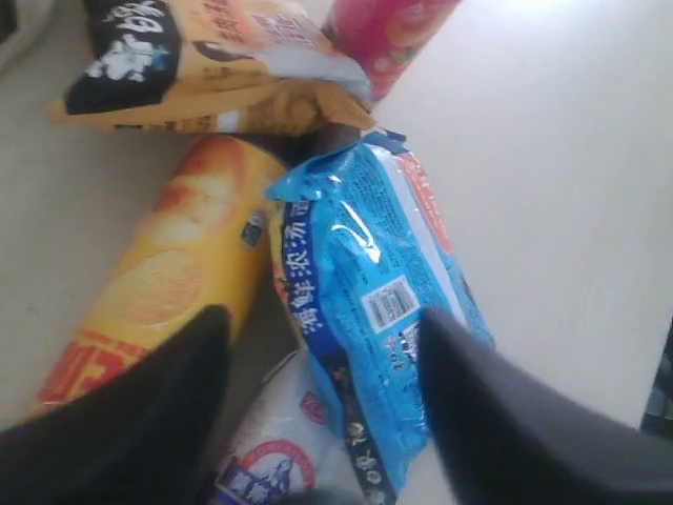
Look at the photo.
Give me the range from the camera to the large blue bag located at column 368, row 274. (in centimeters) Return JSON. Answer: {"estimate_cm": 23.1}
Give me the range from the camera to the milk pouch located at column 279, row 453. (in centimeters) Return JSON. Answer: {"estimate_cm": 23.8}
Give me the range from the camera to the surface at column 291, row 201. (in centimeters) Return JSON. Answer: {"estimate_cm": 21.2}
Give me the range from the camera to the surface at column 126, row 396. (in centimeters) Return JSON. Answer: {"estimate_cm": 7.7}
